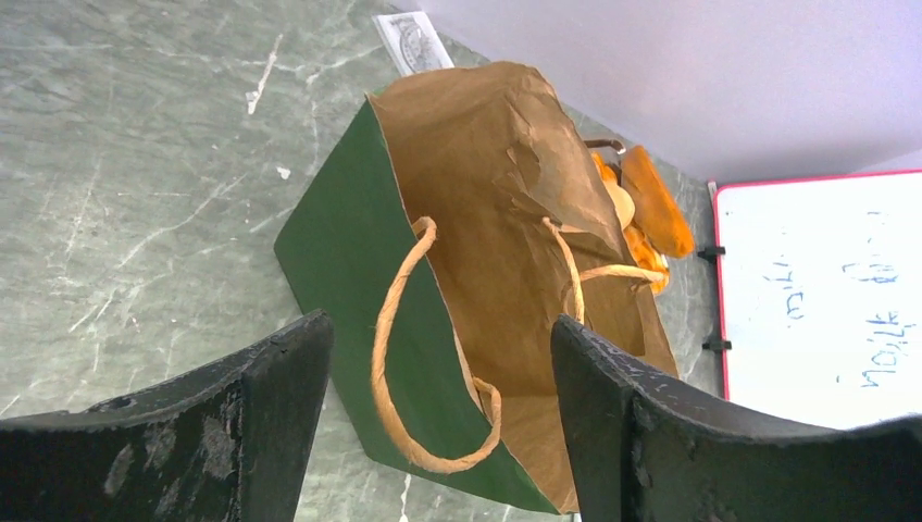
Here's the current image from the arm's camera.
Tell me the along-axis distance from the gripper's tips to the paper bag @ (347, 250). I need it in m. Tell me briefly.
0.113 m along the approach axis.
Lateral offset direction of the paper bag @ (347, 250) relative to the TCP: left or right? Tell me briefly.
Left, I think.
